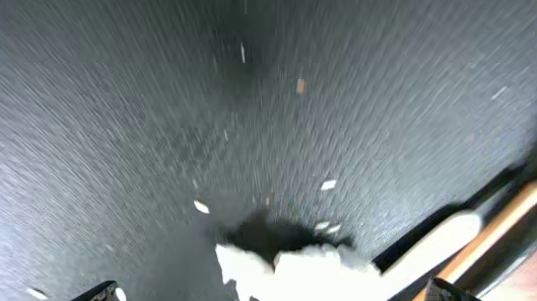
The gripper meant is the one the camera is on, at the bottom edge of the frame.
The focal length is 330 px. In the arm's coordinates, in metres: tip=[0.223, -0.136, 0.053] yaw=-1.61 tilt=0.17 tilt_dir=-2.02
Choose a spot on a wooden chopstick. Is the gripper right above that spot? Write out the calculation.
Wooden chopstick: at (473, 248)
Going straight down, the gripper lands at: (253, 190)
Error right in the image ≈ 0.114 m
Error up in the image ≈ -0.039 m
Image right, in the arm's axes = (cos(yaw), sin(yaw)) = (cos(-1.61), sin(-1.61)) = (-0.039, -0.999)
Image up, in the arm's axes = (-sin(yaw), cos(yaw)) = (0.999, -0.039)
Move = error right × image right + error up × image up = 0.114 × (-0.039, -0.999) + (-0.039) × (0.999, -0.039) = (-0.043, -0.112) m
Goal = tip + move = (0.223, -0.136) + (-0.043, -0.112) = (0.180, -0.248) m
Length of the move = √((-0.043)² + (-0.112)²) = 0.120 m
Lined up (within 0.02 m)? 0.120 ≥ 0.02, so no
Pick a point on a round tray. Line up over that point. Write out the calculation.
Round tray: at (189, 160)
Going straight down, the gripper lands at: (253, 190)
Error right in the image ≈ -0.026 m
Error up in the image ≈ 0.017 m
Image right, in the arm's axes = (cos(yaw), sin(yaw)) = (cos(-1.61), sin(-1.61)) = (-0.039, -0.999)
Image up, in the arm's axes = (-sin(yaw), cos(yaw)) = (0.999, -0.039)
Move = error right × image right + error up × image up = -0.026 × (-0.039, -0.999) + 0.017 × (0.999, -0.039) = (0.018, 0.025) m
Goal = tip + move = (0.223, -0.136) + (0.018, 0.025) = (0.241, -0.111) m
Length of the move = √(0.018² + 0.025²) = 0.031 m
Lined up to begin with (within 0.02 m)? 0.031 ≥ 0.02, so no
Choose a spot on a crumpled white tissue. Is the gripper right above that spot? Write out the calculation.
Crumpled white tissue: at (295, 287)
Going straight down, the gripper lands at: (253, 190)
Error right in the image ≈ 0.019 m
Error up in the image ≈ -0.054 m
Image right, in the arm's axes = (cos(yaw), sin(yaw)) = (cos(-1.61), sin(-1.61)) = (-0.039, -0.999)
Image up, in the arm's axes = (-sin(yaw), cos(yaw)) = (0.999, -0.039)
Move = error right × image right + error up × image up = 0.019 × (-0.039, -0.999) + (-0.054) × (0.999, -0.039) = (-0.055, -0.017) m
Goal = tip + move = (0.223, -0.136) + (-0.055, -0.017) = (0.168, -0.153) m
Length of the move = √((-0.055)² + (-0.017)²) = 0.058 m
Lined up (within 0.02 m)? 0.058 ≥ 0.02, so no
